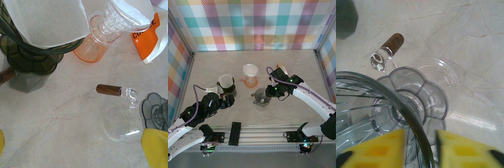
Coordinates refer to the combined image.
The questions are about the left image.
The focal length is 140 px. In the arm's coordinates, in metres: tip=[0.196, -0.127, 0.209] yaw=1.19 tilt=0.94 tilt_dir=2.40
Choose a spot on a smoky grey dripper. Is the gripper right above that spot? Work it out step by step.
Smoky grey dripper: at (164, 108)
Where the gripper would land: (26, 140)
Gap right in the picture ≈ 0.185 m
Gap up in the picture ≈ 0.045 m
Picture right, in the arm's axes = (cos(yaw), sin(yaw)) = (cos(1.19), sin(1.19)) = (0.372, 0.928)
Picture up, in the arm's axes = (-sin(yaw), cos(yaw)) = (-0.928, 0.372)
Move = gap right * picture right + gap up * picture up = 0.185 * (0.372, 0.928) + 0.045 * (-0.928, 0.372) = (0.027, 0.188) m
New position = tip + move = (0.196, -0.127) + (0.027, 0.188) = (0.223, 0.061) m
Length of the move = sqrt(0.027^2 + 0.188^2) = 0.190 m
Lined up (within 0.02 m)? 0.190 >= 0.02, so no
